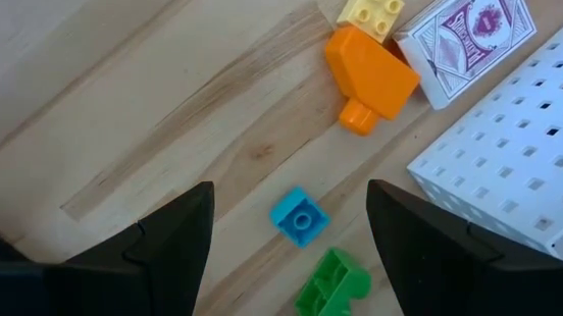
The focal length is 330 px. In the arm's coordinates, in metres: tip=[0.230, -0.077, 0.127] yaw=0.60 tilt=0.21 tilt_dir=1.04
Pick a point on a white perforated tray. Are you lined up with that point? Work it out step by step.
White perforated tray: pixel (500, 171)
Going straight down, the gripper lands at: (242, 113)
Gap right in the image ≈ 0.158 m
Gap up in the image ≈ -0.031 m
Image right, in the arm's axes = (cos(yaw), sin(yaw)) = (cos(0.60), sin(0.60)) = (0.825, 0.565)
Image up, in the arm's axes = (-sin(yaw), cos(yaw)) = (-0.565, 0.825)
Move = gap right × image right + gap up × image up = 0.158 × (0.825, 0.565) + (-0.031) × (-0.565, 0.825) = (0.148, 0.064) m
Goal = tip + move = (0.230, -0.077) + (0.148, 0.064) = (0.378, -0.013) m
Distance to move = √(0.148² + 0.064²) = 0.161 m
Lined up (within 0.02 m)? 0.161 ≥ 0.02, so no
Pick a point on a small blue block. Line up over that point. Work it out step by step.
Small blue block: pixel (298, 217)
Going straight down, the gripper lands at: (242, 113)
Gap right in the image ≈ 0.038 m
Gap up in the image ≈ -0.078 m
Image right, in the arm's axes = (cos(yaw), sin(yaw)) = (cos(0.60), sin(0.60)) = (0.825, 0.565)
Image up, in the arm's axes = (-sin(yaw), cos(yaw)) = (-0.565, 0.825)
Move = gap right × image right + gap up × image up = 0.038 × (0.825, 0.565) + (-0.078) × (-0.565, 0.825) = (0.075, -0.043) m
Goal = tip + move = (0.230, -0.077) + (0.075, -0.043) = (0.305, -0.120) m
Distance to move = √(0.075² + (-0.043)²) = 0.086 m
Lined up before the move (within 0.02 m)? 0.086 ≥ 0.02, so no
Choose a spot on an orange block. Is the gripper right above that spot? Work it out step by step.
Orange block: pixel (377, 82)
Going straight down, the gripper lands at: (242, 113)
Gap right in the image ≈ 0.089 m
Gap up in the image ≈ 0.024 m
Image right, in the arm's axes = (cos(yaw), sin(yaw)) = (cos(0.60), sin(0.60)) = (0.825, 0.565)
Image up, in the arm's axes = (-sin(yaw), cos(yaw)) = (-0.565, 0.825)
Move = gap right × image right + gap up × image up = 0.089 × (0.825, 0.565) + 0.024 × (-0.565, 0.825) = (0.060, 0.070) m
Goal = tip + move = (0.230, -0.077) + (0.060, 0.070) = (0.290, -0.007) m
Distance to move = √(0.060² + 0.070²) = 0.092 m
Lined up (within 0.02 m)? 0.092 ≥ 0.02, so no
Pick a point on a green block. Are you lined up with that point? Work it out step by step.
Green block: pixel (339, 281)
Going straight down, the gripper lands at: (242, 113)
Gap right in the image ≈ 0.071 m
Gap up in the image ≈ -0.133 m
Image right, in the arm's axes = (cos(yaw), sin(yaw)) = (cos(0.60), sin(0.60)) = (0.825, 0.565)
Image up, in the arm's axes = (-sin(yaw), cos(yaw)) = (-0.565, 0.825)
Move = gap right × image right + gap up × image up = 0.071 × (0.825, 0.565) + (-0.133) × (-0.565, 0.825) = (0.134, -0.070) m
Goal = tip + move = (0.230, -0.077) + (0.134, -0.070) = (0.364, -0.147) m
Distance to move = √(0.134² + (-0.070)²) = 0.151 m
Lined up (within 0.02 m)? 0.151 ≥ 0.02, so no
